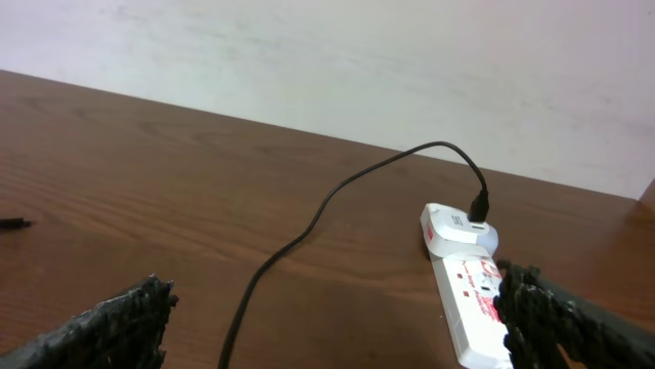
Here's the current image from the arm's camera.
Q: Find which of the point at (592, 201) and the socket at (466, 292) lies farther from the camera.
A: The point at (592, 201)
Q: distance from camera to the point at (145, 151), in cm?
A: 46.8 cm
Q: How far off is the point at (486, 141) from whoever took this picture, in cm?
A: 59.5 cm
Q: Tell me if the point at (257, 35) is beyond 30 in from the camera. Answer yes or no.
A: No
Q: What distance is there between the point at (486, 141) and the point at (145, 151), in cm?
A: 56.0 cm
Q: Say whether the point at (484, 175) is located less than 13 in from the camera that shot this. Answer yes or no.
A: No
